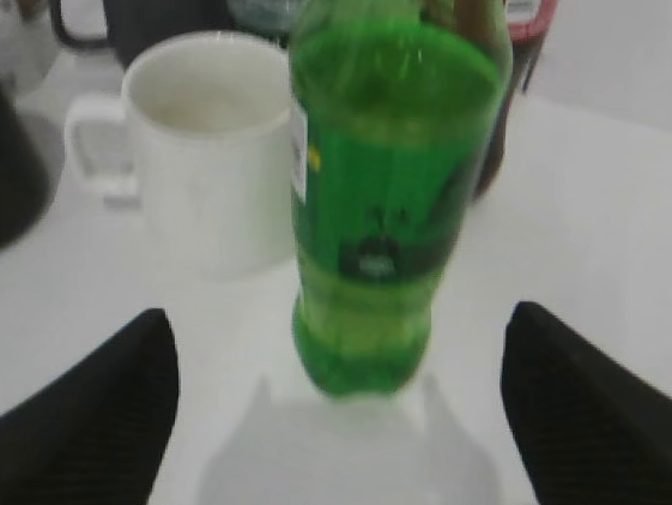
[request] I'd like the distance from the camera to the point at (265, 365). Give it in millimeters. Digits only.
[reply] 257
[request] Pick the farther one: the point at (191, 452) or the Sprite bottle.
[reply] point at (191, 452)
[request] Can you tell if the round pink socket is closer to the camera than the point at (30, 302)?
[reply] round pink socket not visible
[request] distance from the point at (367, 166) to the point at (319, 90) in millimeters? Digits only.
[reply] 21
